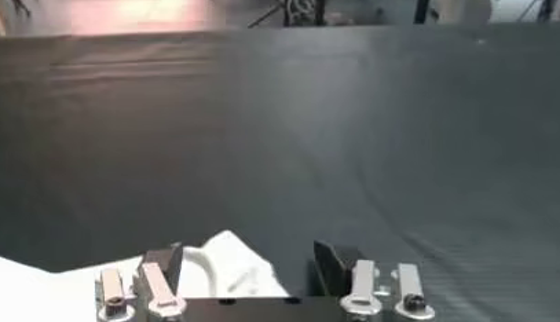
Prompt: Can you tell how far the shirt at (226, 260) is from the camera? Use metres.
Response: 0.246 metres.

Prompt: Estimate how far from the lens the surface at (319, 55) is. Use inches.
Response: 17.0 inches.

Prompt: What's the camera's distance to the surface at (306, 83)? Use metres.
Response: 0.391 metres.

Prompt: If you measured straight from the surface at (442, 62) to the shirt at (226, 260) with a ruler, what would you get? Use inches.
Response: 11.2 inches.

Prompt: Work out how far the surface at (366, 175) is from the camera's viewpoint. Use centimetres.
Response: 29.5 centimetres.

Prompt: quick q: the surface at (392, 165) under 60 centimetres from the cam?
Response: Yes.

